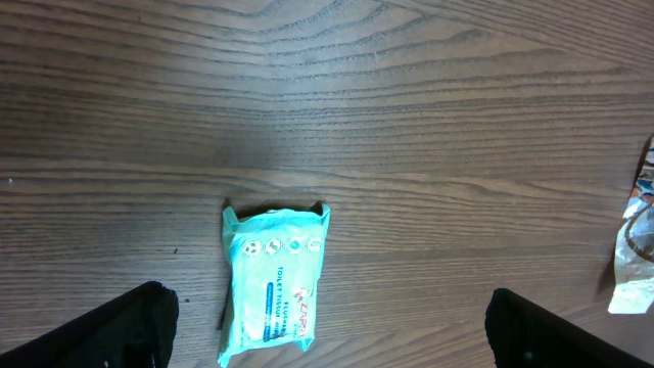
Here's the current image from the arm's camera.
> Find the difference in distance from the camera, point (491, 255) versus point (288, 319). Don't use digits.
Nine centimetres.
> what depth is point (214, 274) at
Don't use digits.
Twenty-five centimetres.
> Which one is more in the foreground, point (518, 308) or point (575, 82)?
Point (518, 308).
> What distance is point (47, 228) from the camera at? Don't use digits.
Twenty centimetres.
> how far away is point (120, 165) from the camera in this shot
Don't use digits.
Twenty centimetres.
> Estimate the distance that separates point (47, 228) and point (575, 82). Don't use digits.
Forty-three centimetres.
